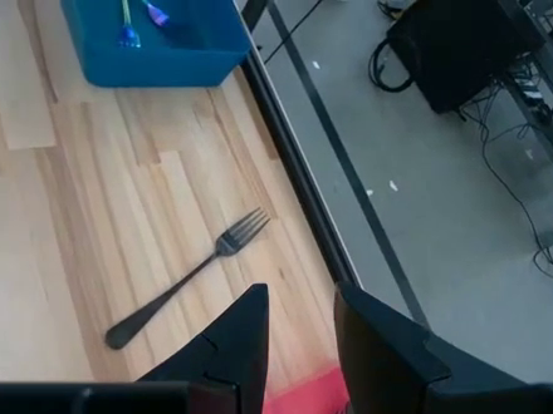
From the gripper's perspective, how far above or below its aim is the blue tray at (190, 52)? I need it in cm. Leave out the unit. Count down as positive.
-8.0
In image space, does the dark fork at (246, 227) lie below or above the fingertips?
above
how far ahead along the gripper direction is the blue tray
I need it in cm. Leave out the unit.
37.5
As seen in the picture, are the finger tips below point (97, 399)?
no
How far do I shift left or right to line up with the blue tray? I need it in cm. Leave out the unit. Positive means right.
-9.3
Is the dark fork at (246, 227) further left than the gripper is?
yes
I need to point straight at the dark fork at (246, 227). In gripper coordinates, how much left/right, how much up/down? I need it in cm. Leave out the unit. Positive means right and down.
[-3.3, 10.4]
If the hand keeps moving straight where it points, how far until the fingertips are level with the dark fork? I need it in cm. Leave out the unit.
33.3
